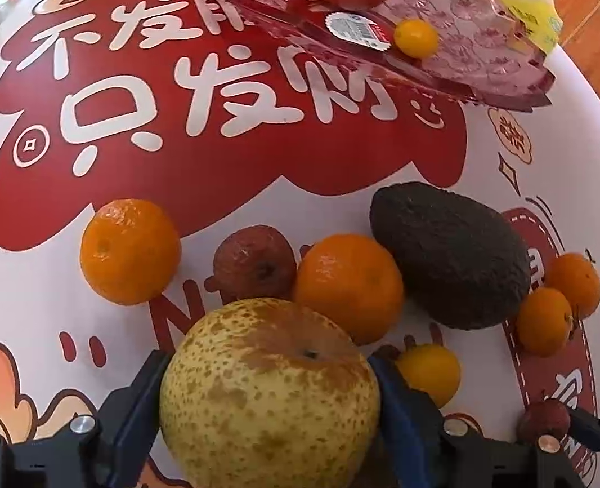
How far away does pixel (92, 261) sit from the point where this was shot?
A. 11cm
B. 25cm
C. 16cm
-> A. 11cm
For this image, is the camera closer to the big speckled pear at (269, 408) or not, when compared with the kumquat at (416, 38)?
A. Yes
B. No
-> A. Yes
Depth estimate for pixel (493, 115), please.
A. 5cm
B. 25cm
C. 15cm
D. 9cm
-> B. 25cm
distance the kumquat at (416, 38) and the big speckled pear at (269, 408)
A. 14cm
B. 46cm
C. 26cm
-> C. 26cm
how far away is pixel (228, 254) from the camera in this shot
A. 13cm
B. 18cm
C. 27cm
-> A. 13cm
